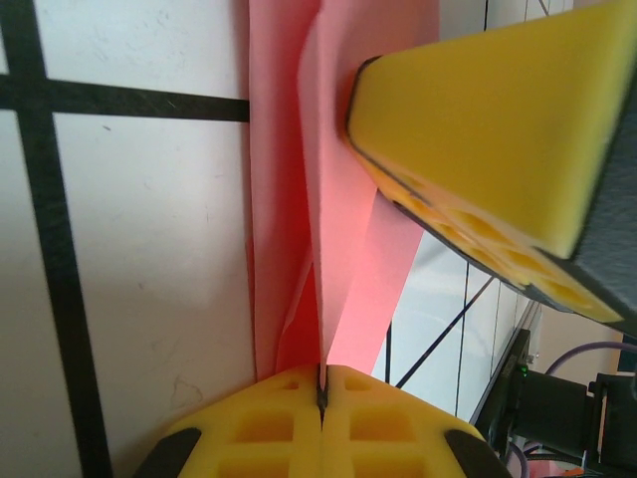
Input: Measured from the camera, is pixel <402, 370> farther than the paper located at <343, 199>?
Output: yes
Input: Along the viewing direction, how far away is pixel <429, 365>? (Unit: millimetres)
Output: 187
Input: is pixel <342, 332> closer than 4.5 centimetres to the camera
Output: no
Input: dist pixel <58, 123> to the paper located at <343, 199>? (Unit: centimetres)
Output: 5.5
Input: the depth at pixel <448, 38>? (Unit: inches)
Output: 6.1
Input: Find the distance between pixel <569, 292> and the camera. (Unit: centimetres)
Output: 7.2
